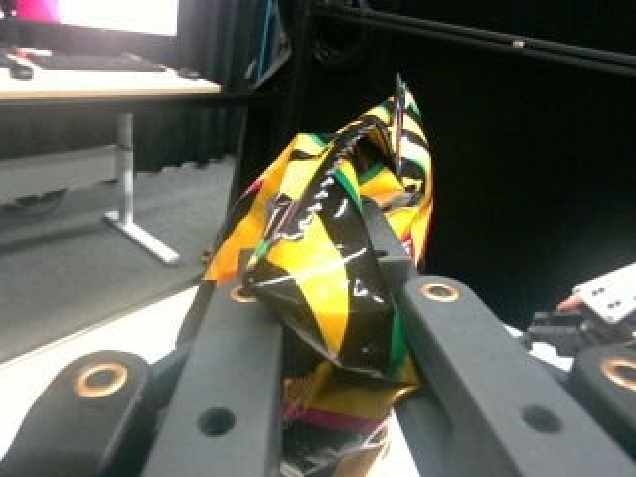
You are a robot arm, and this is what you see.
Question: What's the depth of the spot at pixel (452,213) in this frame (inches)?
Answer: 52.2in or so.

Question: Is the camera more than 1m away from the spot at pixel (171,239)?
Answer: Yep.

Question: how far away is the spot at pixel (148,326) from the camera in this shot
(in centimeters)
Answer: Estimated at 50.8cm.

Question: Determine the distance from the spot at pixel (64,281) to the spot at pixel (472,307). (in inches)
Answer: About 69.0in apart.

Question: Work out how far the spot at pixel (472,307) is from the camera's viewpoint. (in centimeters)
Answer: 7.4cm or so.

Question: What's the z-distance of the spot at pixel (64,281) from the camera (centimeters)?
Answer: 153.0cm.

